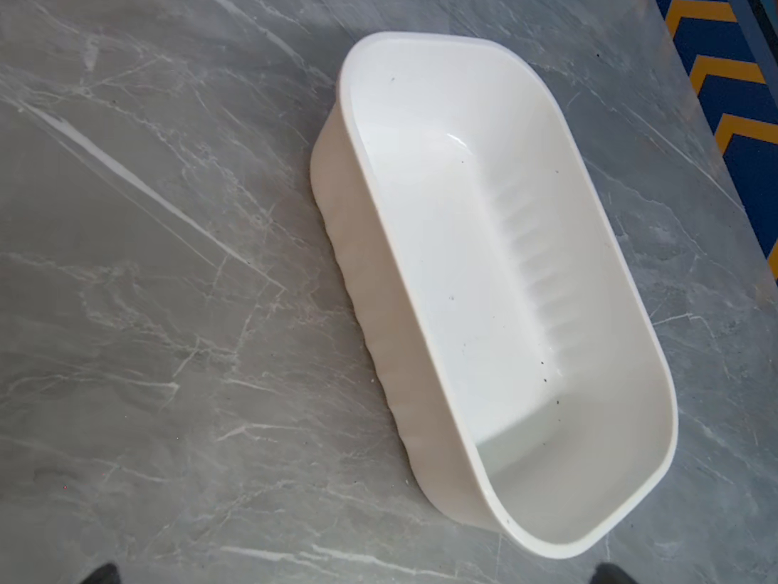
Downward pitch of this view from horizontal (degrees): 51
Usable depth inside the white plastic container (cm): 6.3
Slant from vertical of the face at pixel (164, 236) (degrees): 90
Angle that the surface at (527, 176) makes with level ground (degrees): 76
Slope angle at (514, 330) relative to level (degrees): 1
